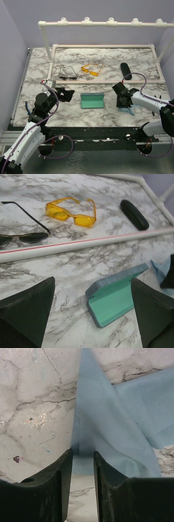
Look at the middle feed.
From where this photo was taken, how far away is the black oval case at x=134, y=213? Measure in cm.
About 56.0 centimetres.
How long is the black oval case at x=134, y=213? Measure in cm.
About 15.7 centimetres.
Jaw opening for the black oval case at x=134, y=213? Measure in cm.
About 5.3 centimetres.
Determine the distance from the black oval case at x=134, y=213 to the open grey-blue case at x=118, y=295. Measure in cm.
About 35.0 centimetres.
